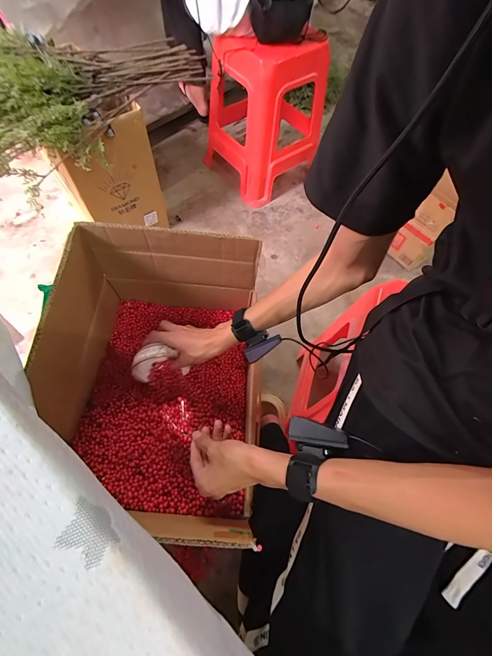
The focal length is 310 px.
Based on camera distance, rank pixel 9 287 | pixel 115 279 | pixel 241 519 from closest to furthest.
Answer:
pixel 241 519 → pixel 115 279 → pixel 9 287

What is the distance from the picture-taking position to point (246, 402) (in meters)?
0.62

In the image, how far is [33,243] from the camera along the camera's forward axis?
1.19 m

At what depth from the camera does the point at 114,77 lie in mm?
881

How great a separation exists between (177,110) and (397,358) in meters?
1.75

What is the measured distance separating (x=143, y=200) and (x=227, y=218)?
1.149ft

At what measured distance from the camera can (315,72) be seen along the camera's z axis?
3.510 ft

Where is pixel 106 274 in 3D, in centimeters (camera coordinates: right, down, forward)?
(-28.3, -10.8, 62.2)

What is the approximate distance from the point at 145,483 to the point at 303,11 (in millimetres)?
1391

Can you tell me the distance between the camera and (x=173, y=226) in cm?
125.6

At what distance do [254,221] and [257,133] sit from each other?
317 mm

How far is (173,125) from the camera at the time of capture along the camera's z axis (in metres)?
1.54

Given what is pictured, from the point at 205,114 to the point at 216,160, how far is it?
0.974 feet

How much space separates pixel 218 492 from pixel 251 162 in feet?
3.96

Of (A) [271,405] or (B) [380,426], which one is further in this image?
(A) [271,405]

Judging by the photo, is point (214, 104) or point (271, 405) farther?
point (214, 104)

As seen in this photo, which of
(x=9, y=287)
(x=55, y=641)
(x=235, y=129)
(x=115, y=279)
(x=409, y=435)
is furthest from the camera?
(x=235, y=129)

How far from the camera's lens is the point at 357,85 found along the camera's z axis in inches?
9.99

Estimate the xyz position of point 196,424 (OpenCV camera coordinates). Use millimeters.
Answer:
(-93, 180, 572)

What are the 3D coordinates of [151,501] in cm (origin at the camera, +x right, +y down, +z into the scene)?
(-14.9, 27.2, 48.1)

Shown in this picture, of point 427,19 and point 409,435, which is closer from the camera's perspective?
point 427,19

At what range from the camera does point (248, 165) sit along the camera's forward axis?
48.87 inches

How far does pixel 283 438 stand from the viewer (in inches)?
29.53
